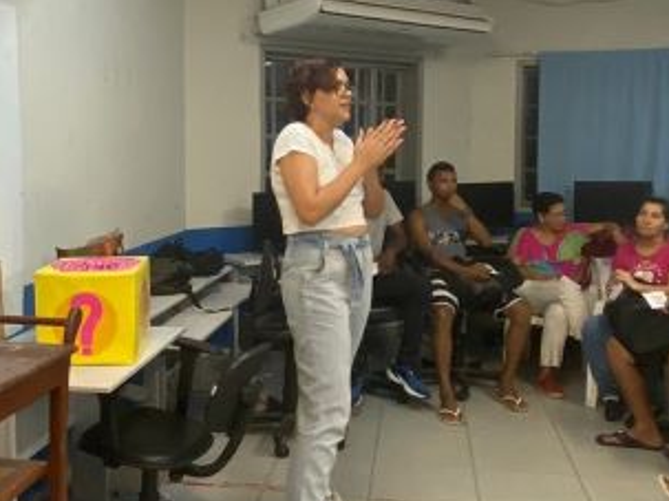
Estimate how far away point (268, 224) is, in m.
5.41
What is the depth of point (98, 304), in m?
2.57
